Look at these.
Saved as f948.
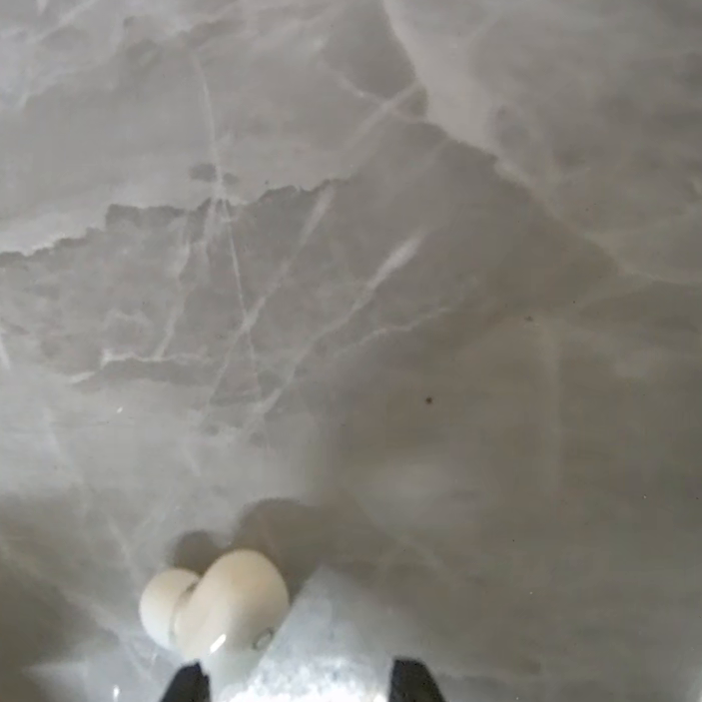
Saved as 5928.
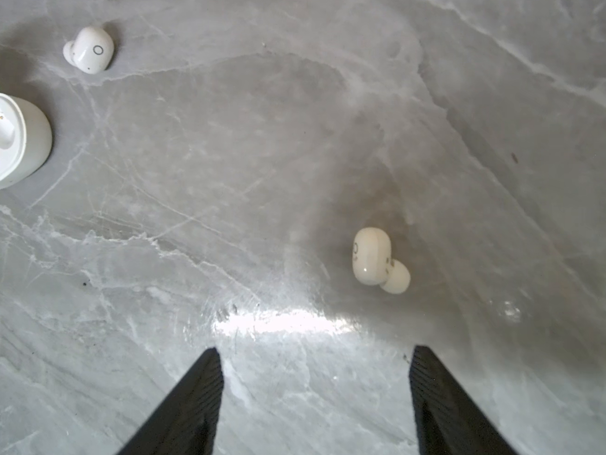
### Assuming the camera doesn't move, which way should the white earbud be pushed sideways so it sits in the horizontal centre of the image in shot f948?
right

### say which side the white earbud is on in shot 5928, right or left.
left

